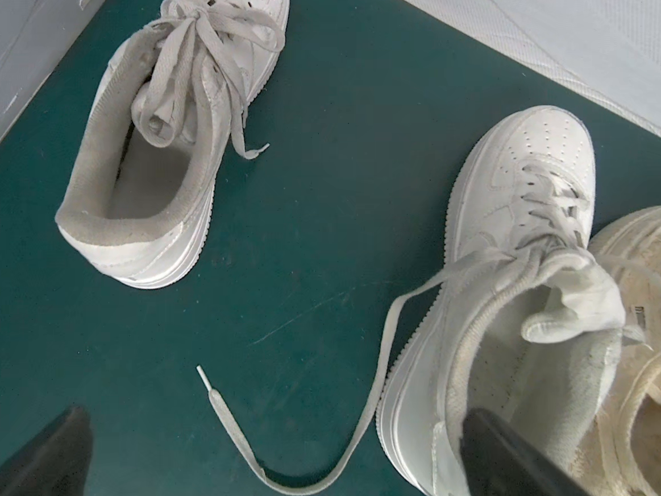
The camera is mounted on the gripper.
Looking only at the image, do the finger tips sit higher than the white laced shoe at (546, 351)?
no
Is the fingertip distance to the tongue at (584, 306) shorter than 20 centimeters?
yes
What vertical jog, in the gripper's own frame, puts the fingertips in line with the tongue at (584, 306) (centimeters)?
down 2.9 centimeters
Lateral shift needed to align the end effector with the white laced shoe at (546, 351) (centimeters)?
right 15.3 centimeters
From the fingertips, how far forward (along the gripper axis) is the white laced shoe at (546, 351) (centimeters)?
about 10.0 centimeters
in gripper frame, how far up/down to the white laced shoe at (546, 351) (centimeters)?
down 7.4 centimeters
